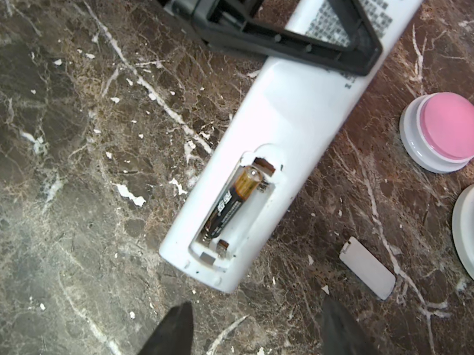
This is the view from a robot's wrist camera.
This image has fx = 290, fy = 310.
1. To get rid of the pink dome button seen at (451, 122) with a single half-width crop, which side should I cut away, right or left?
Right
2. Would the right arm have the shorter reach to the small white battery cover seen at (355, 256), if arms stood at the photo's left and right edges?
Yes
